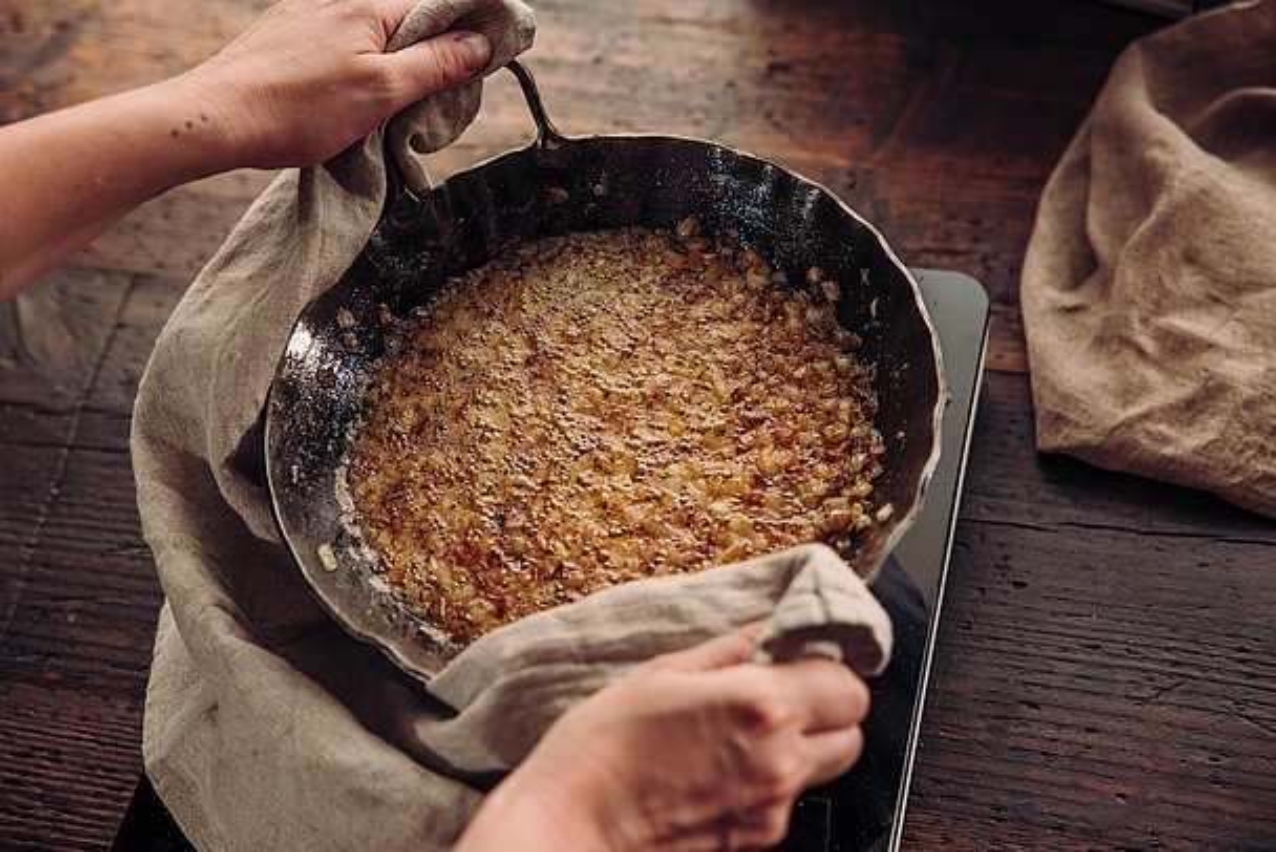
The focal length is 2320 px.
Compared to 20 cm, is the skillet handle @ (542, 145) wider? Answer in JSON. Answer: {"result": false}
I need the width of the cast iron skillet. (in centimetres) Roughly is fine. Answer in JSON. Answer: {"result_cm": 26}
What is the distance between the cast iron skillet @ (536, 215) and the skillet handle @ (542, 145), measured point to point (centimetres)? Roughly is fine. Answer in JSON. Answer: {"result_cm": 4}
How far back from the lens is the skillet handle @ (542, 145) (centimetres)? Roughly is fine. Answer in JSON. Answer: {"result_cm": 96}
